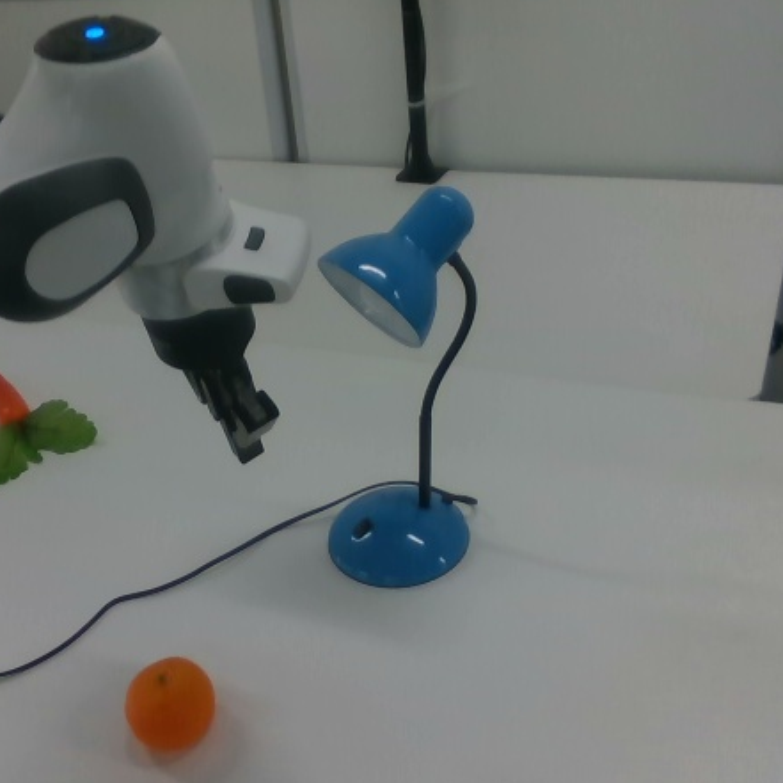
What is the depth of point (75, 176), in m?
0.585
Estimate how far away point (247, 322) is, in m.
0.742
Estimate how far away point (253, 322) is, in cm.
75.1
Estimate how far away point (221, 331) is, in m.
0.721
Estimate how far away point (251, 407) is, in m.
0.751
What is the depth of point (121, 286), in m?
0.695
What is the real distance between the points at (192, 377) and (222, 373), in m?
0.053
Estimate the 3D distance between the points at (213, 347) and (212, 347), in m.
0.001
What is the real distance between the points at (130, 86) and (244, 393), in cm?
24.2
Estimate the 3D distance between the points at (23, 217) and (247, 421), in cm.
23.6
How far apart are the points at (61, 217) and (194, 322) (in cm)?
15.1
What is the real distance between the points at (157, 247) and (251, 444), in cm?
22.1
